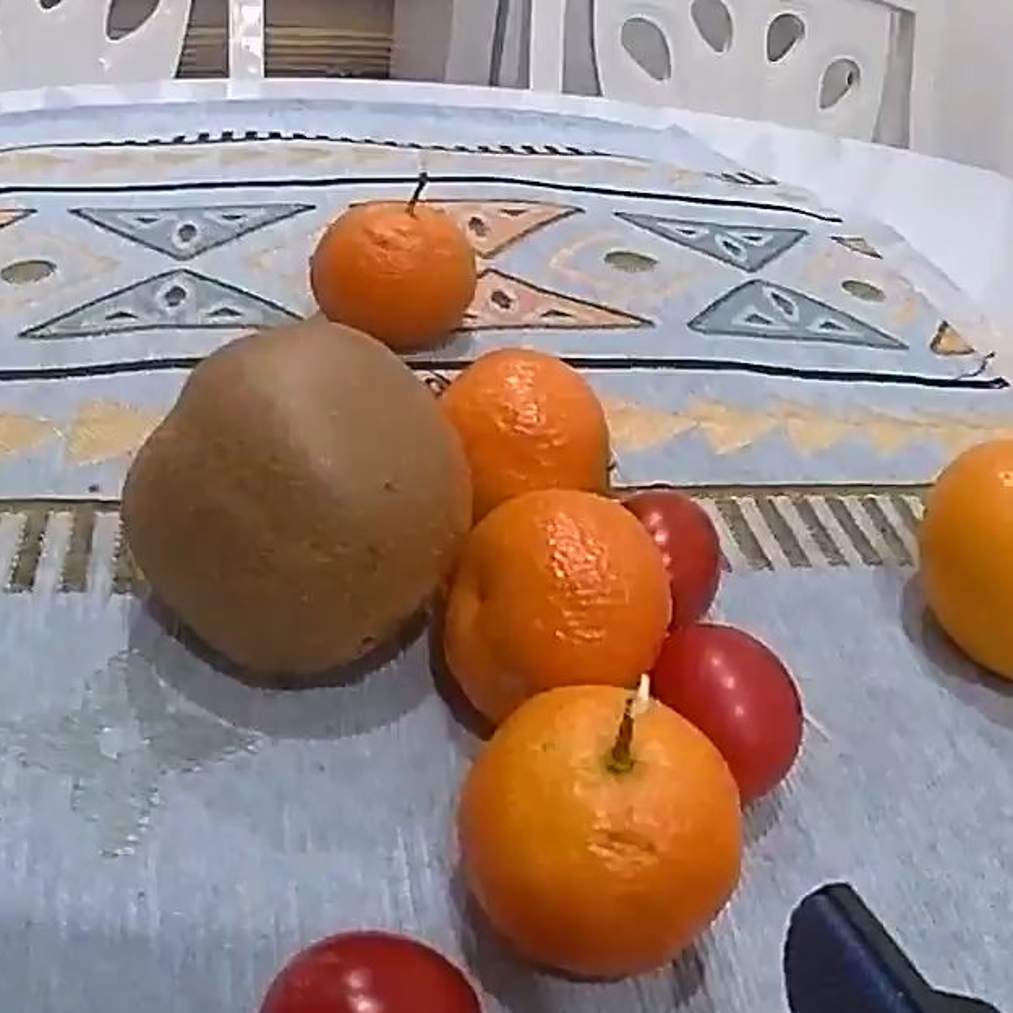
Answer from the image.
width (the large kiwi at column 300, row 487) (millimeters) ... 58
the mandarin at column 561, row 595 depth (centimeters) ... 15.3
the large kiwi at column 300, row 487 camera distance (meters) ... 0.155
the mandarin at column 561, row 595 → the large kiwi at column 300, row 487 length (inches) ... 1.7
